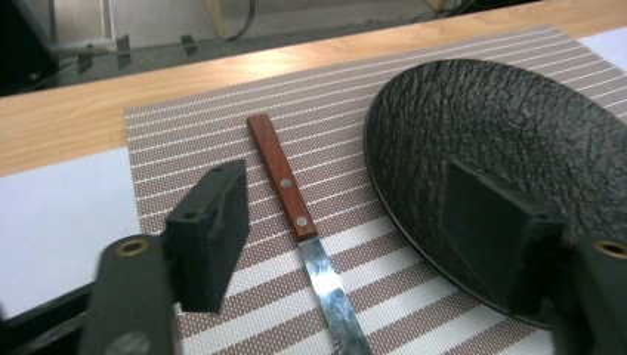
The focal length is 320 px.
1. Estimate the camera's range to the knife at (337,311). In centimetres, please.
In this image, the depth of the knife at (337,311) is roughly 16.5 cm.
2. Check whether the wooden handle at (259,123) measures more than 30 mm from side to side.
No.
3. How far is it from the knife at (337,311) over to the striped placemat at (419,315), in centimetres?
A string stretched from the knife at (337,311) to the striped placemat at (419,315) would measure 4.4 cm.
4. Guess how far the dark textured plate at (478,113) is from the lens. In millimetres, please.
In camera coordinates, the dark textured plate at (478,113) has a depth of 247 mm.
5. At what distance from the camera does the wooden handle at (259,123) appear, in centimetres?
From the lens, the wooden handle at (259,123) is about 22.2 cm away.
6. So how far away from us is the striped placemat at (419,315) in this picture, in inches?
The striped placemat at (419,315) has a depth from the camera of 6.7 in.
